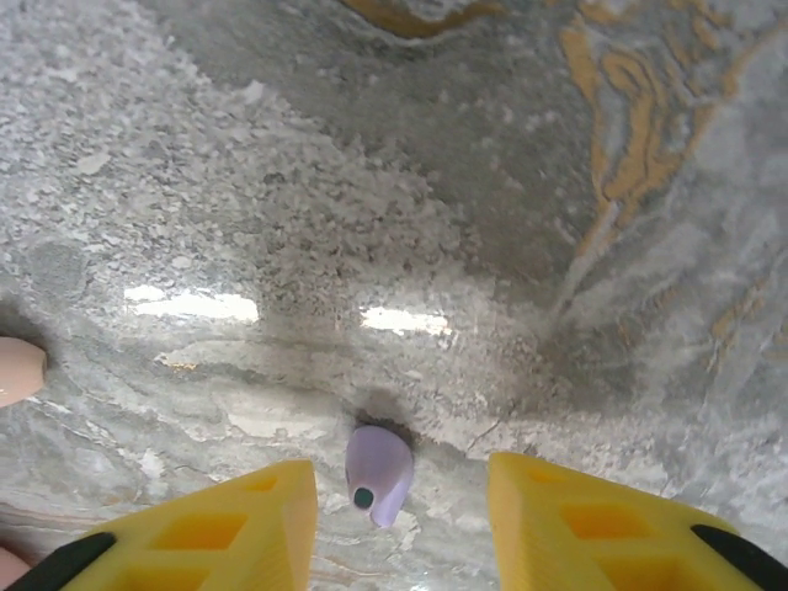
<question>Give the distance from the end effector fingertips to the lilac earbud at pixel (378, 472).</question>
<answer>0.6 cm.</answer>
